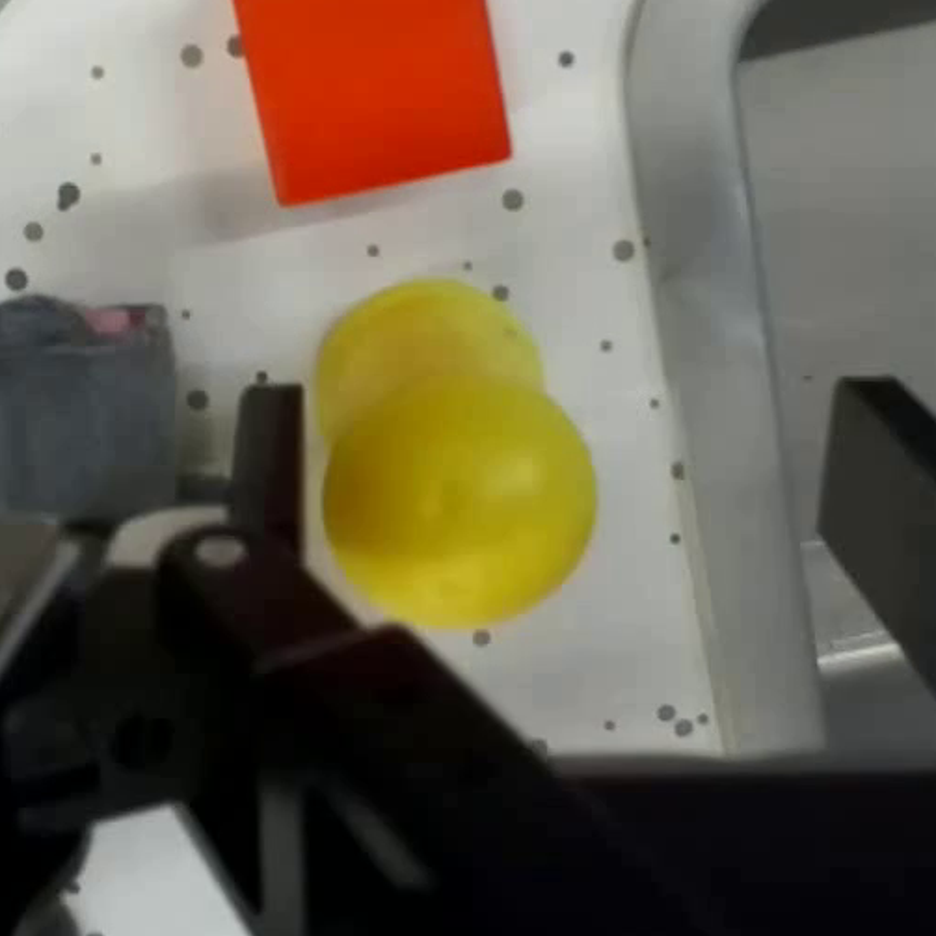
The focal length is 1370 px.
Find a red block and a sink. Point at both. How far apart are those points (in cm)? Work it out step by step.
Red block: at (373, 58), depth ≈ 15.8 cm
Sink: at (696, 246), depth ≈ 18.9 cm
Difference across the image ≈ 5.0 cm
Depth difference = 18.9 − 15.8 = 3.1 cm
Distance = √(difference across the image² + depth difference²) = √(5.0² + 3.1²) = 5.9 cm
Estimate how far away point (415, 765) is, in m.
0.087
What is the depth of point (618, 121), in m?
0.188
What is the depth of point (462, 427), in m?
0.148
